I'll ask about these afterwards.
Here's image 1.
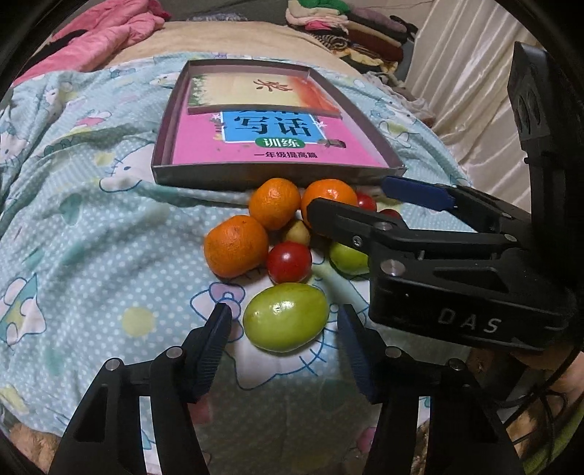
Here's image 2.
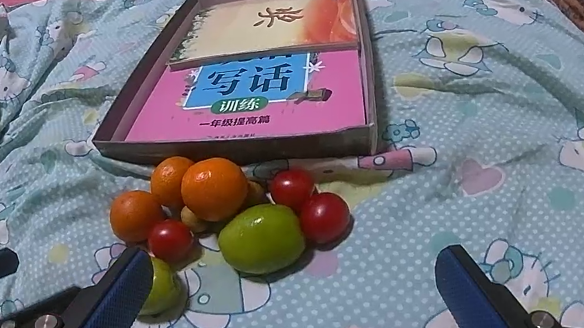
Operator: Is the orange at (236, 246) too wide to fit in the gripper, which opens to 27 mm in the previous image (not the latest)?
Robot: yes
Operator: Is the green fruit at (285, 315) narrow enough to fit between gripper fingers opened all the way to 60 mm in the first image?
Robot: yes
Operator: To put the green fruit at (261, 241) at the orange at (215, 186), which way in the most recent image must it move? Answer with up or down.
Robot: up
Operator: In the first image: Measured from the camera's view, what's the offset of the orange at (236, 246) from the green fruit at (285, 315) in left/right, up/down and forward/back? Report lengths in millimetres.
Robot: left by 27 mm, up by 37 mm, forward by 9 mm
